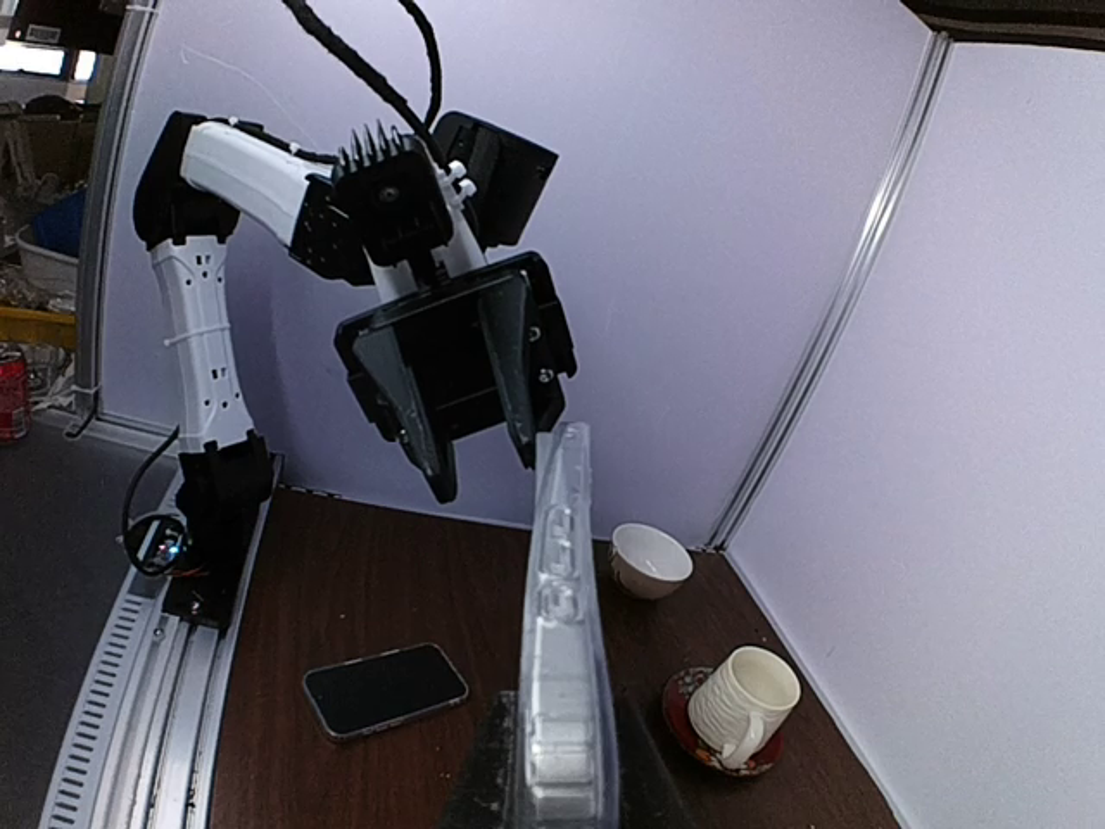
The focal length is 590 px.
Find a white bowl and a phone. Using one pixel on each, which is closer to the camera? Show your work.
White bowl: pixel (650, 562), depth ≈ 76.3 cm
Phone: pixel (370, 695), depth ≈ 46.7 cm
Compare the depths: 46.7 < 76.3
Closer: phone
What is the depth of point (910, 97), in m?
0.704
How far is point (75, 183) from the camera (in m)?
0.866
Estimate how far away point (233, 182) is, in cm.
37.4
